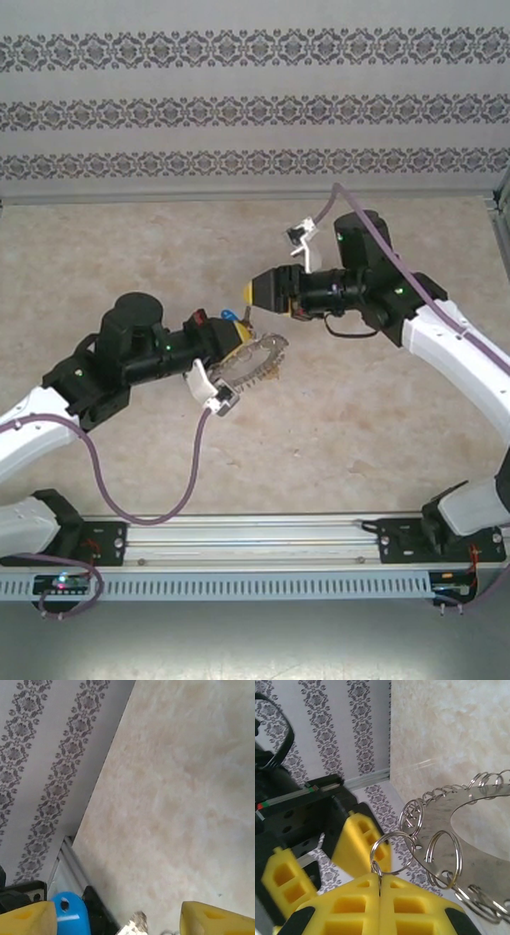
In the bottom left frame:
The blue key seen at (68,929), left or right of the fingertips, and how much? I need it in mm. left 22mm
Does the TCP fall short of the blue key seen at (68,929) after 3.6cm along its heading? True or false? false
